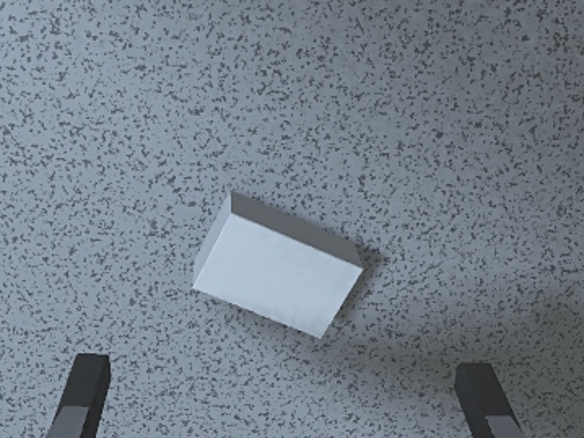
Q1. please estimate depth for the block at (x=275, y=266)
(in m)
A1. 0.203

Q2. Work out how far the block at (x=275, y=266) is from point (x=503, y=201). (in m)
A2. 0.071

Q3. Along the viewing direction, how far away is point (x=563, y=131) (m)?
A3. 0.212

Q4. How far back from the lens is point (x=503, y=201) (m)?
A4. 0.220

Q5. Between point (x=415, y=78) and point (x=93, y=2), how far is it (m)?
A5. 0.088

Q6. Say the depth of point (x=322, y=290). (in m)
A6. 0.208

